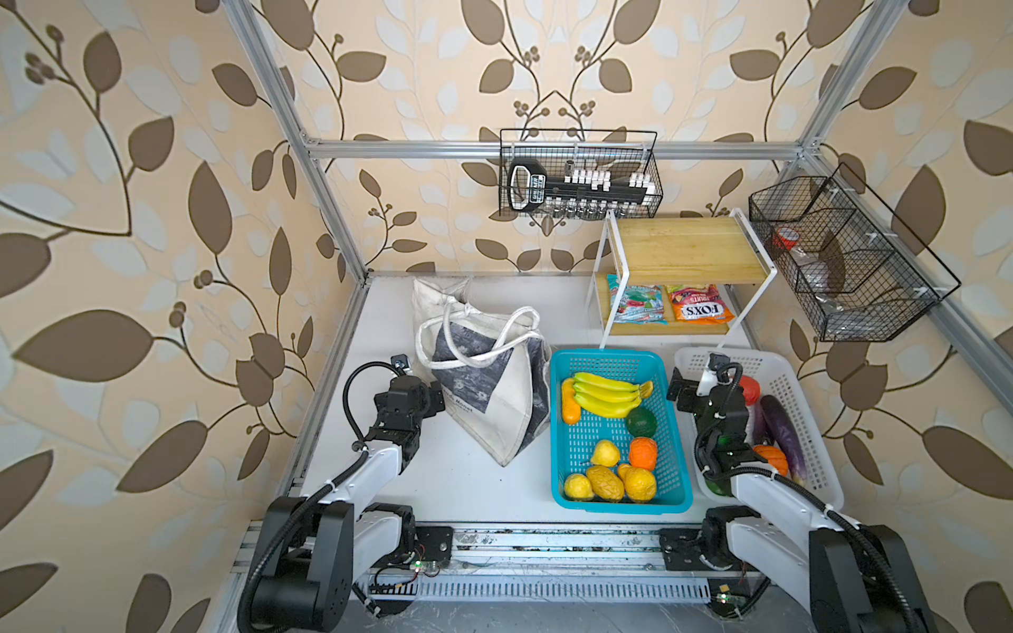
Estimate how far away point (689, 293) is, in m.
0.93
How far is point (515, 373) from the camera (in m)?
0.83
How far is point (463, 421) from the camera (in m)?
0.92
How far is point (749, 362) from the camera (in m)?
0.93
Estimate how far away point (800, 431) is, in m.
0.83
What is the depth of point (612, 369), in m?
0.95
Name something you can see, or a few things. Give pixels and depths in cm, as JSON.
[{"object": "plastic bottle red cap", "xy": [812, 272], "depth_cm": 72.6}, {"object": "green banana bunch", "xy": [598, 395], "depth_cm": 91.6}, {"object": "white wooden shelf rack", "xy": [649, 250], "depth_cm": 81.8}, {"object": "yellow round lemon", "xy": [640, 483], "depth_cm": 77.5}, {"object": "green avocado", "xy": [641, 422], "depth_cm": 85.4}, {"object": "orange Fox's candy bag", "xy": [693, 305], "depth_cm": 91.0}]
